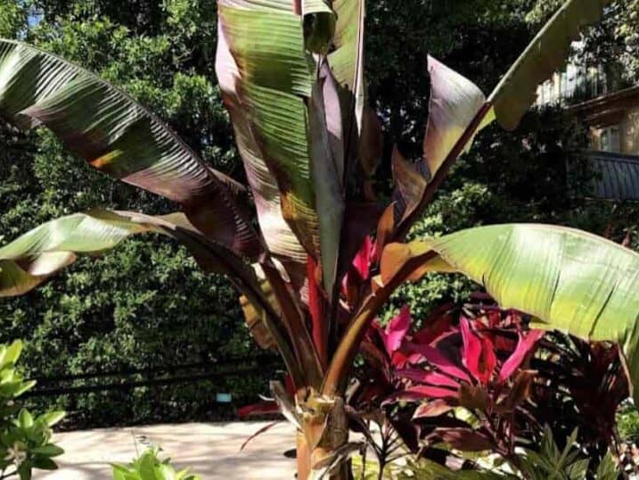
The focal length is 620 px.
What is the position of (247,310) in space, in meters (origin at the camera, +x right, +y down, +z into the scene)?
(-0.39, 0.37, 3.31)

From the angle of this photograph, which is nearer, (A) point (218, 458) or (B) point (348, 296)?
(B) point (348, 296)

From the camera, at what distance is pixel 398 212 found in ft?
9.57

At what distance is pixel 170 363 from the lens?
278 inches

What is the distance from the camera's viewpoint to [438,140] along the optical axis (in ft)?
9.28

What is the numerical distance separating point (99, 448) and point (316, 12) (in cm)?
463

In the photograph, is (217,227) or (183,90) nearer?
(217,227)

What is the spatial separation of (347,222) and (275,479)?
2.35m

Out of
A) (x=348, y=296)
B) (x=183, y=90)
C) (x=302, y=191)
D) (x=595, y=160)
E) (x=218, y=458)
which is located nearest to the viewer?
(x=302, y=191)

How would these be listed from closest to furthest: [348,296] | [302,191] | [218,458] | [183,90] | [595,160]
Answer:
[302,191] < [348,296] < [218,458] < [183,90] < [595,160]

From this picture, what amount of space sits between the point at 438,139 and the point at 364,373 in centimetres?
114

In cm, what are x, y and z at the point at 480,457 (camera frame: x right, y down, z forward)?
(85, 115, 333)

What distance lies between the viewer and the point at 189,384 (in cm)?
710

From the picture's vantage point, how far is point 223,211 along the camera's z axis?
277 centimetres

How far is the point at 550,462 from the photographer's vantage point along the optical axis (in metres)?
2.32

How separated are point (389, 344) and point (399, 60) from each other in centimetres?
584

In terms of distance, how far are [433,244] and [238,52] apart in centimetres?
100

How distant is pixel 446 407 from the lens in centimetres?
246

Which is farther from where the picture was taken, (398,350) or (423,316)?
(423,316)

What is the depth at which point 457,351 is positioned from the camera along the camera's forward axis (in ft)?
8.81

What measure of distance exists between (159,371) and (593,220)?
18.5 feet

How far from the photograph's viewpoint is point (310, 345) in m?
2.69

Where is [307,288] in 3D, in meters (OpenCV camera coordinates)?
(-0.05, 0.22, 2.85)
